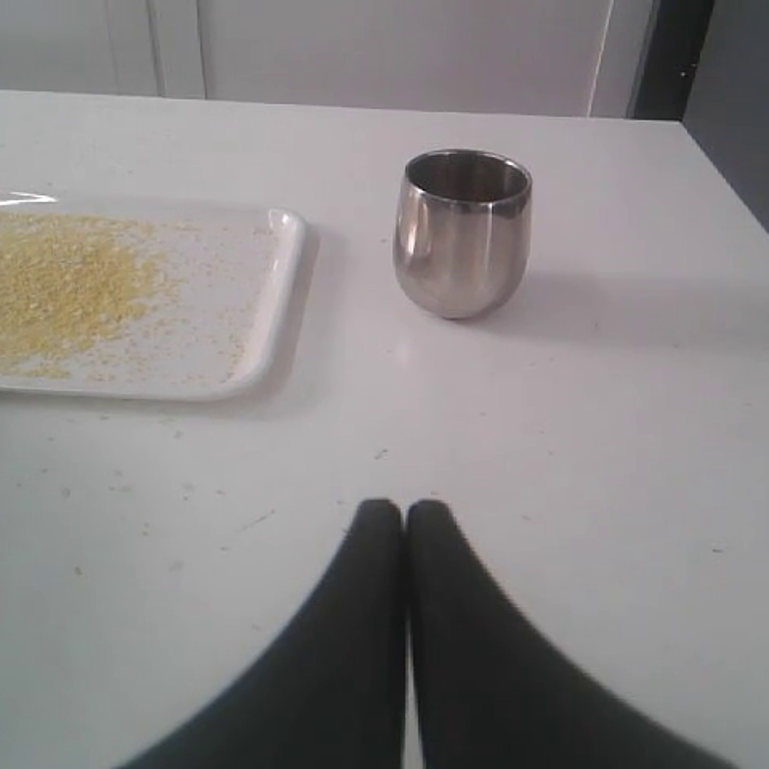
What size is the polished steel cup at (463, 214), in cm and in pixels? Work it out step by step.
Actual size ~ 9.7 cm
Edges: (454, 318), (470, 151)
Apparent size = sqrt((470 - 454)**2 + (318 - 151)**2) = 168 px
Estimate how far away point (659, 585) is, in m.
0.31
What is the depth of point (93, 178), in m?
0.58
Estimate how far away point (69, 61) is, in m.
1.10
